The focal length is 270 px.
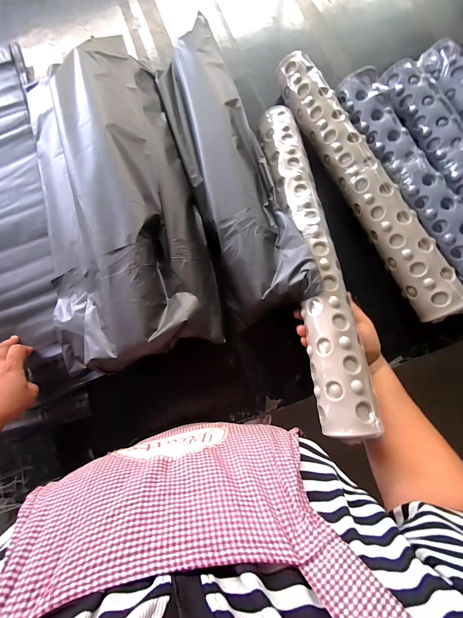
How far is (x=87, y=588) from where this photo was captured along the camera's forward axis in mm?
175

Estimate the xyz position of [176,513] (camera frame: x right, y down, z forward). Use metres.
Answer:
(-0.044, 0.161, 0.220)

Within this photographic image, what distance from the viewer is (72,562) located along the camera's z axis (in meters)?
0.19

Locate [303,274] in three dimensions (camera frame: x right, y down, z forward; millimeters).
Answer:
(103, -51, 393)

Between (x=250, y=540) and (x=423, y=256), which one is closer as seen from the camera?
(x=250, y=540)

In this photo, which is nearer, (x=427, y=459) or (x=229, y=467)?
(x=229, y=467)

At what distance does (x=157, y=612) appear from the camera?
159mm

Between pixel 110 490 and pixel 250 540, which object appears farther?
pixel 110 490

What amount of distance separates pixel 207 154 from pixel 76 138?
0.22 meters

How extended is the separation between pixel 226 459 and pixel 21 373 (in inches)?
14.89

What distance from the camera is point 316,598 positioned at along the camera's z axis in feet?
0.57

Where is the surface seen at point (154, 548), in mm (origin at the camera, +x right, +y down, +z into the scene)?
(-55, 169, 196)

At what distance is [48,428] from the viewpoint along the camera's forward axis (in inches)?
19.06

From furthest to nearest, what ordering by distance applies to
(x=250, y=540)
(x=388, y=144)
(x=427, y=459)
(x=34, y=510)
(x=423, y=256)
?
(x=388, y=144)
(x=423, y=256)
(x=427, y=459)
(x=34, y=510)
(x=250, y=540)

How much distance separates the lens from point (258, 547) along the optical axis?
0.20 m

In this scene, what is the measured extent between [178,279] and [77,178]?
233 mm

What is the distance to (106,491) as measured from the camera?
0.24 meters

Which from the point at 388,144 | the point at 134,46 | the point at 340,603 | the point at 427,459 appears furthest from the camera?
the point at 134,46

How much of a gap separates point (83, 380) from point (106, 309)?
172 mm

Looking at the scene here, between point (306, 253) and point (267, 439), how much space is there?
0.824ft

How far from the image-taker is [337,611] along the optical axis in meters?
0.17

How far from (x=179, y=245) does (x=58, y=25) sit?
72.6 cm

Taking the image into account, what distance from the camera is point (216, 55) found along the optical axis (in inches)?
19.96
